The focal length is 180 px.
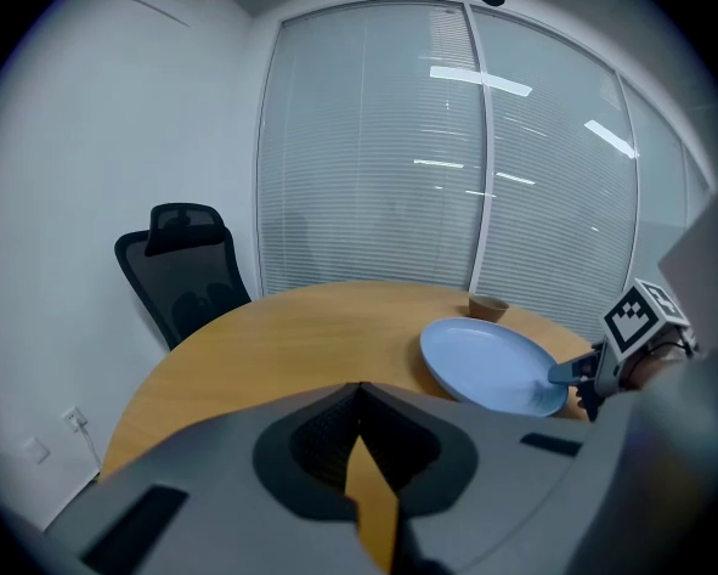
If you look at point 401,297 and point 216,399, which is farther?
point 401,297

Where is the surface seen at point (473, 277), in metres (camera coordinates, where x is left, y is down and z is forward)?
(-0.478, -0.044, 0.699)

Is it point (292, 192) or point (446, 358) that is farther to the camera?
point (292, 192)

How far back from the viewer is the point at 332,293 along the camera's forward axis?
1.828 ft

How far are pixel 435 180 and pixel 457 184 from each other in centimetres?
8.9

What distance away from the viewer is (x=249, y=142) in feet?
2.36

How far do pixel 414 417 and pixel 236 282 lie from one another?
90.1 centimetres

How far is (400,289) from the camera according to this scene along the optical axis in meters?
0.64

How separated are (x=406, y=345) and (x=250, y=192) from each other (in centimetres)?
101.2

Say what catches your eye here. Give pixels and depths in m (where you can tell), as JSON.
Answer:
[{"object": "plate", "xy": [488, 361], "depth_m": 0.262}, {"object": "black office chair", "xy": [185, 272]}]

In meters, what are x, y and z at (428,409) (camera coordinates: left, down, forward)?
(-0.030, 0.052, 0.067)

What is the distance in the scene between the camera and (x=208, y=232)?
601 millimetres

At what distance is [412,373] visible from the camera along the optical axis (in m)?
0.24

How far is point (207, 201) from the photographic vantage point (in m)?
0.72

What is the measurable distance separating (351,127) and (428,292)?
0.76 meters

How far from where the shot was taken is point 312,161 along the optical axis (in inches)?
28.73

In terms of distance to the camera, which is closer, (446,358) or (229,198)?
(446,358)

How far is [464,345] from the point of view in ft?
0.99
